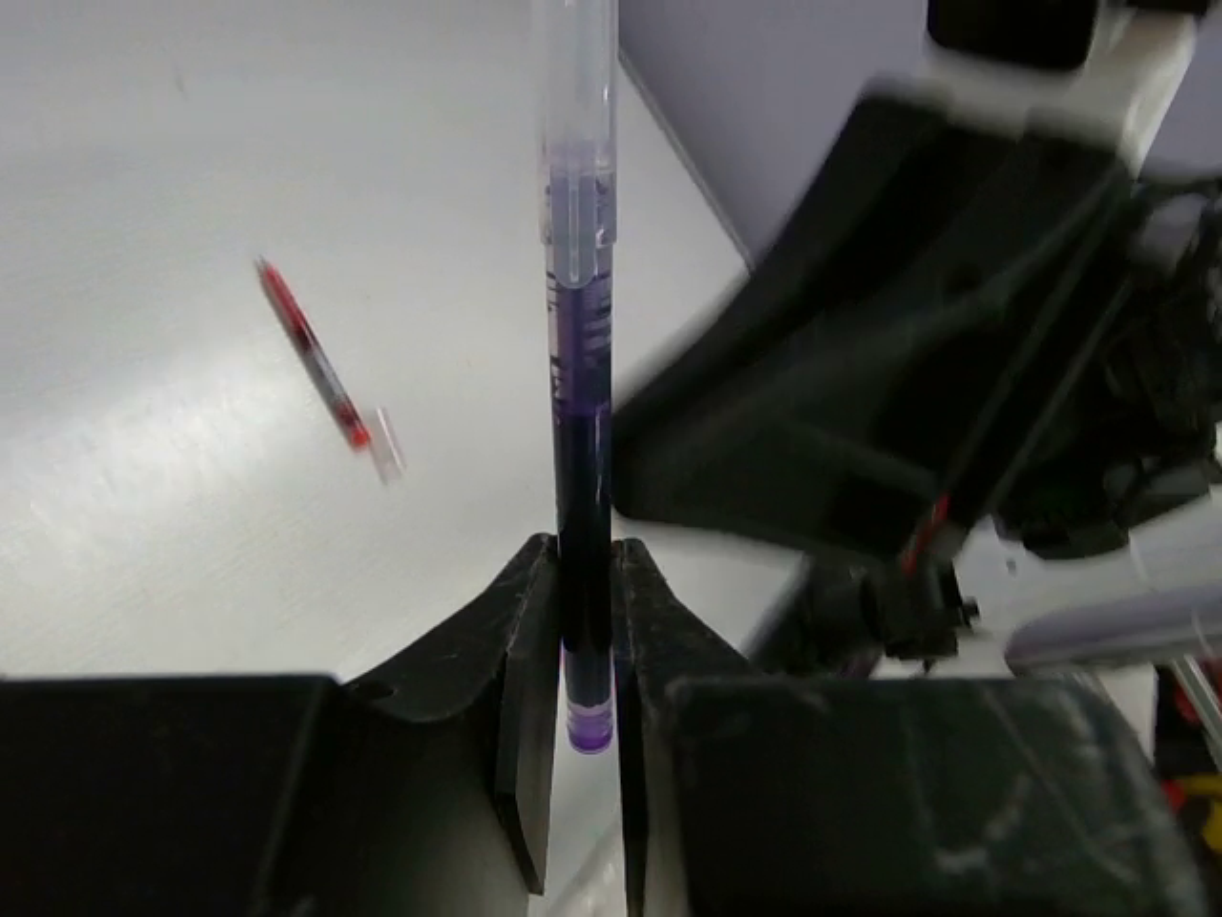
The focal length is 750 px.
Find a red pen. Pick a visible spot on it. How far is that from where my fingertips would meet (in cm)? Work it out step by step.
Where the fingertips would meet: pixel (587, 551), depth ≈ 14.9 cm
Red pen: pixel (277, 291), depth ≈ 42.1 cm
Ahead = object depth − fingertip depth = 42.1 − 14.9 = 27.2 cm
Right of the fingertips ≈ -18.6 cm
Down from the fingertips ≈ -11.7 cm
Total distance = √(ahead² + right² + down²) = √(27.2² + (-18.6)² + (-11.7)²) = 35.0 cm
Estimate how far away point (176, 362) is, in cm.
37.6
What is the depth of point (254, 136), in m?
0.451
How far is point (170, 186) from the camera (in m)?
0.406
